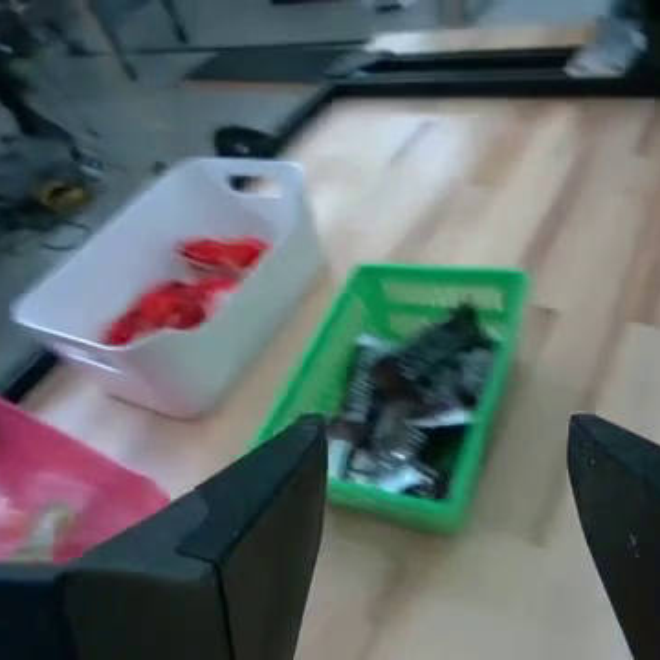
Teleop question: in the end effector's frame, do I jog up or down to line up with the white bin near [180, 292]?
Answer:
Down.
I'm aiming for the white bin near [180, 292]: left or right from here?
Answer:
Left.
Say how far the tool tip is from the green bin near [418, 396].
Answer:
220 millimetres.
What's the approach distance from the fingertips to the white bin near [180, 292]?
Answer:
352 millimetres.
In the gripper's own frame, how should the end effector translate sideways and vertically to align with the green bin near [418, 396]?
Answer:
Right 2 millimetres / down 89 millimetres.
